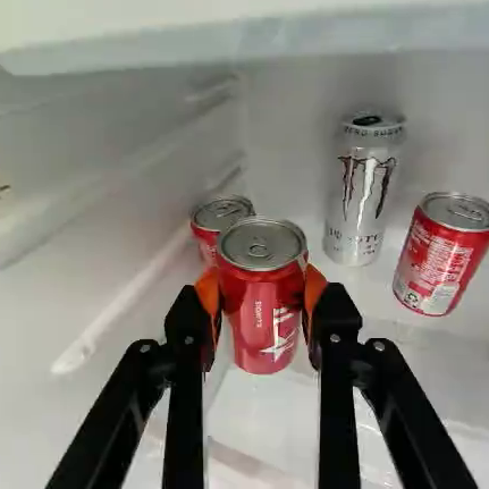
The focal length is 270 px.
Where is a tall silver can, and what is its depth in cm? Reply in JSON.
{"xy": [361, 188], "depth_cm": 24.6}
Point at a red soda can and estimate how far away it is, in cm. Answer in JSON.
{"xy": [262, 311], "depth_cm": 14.0}
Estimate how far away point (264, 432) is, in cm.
34.5
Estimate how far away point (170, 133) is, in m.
0.215
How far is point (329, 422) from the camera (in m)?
0.092
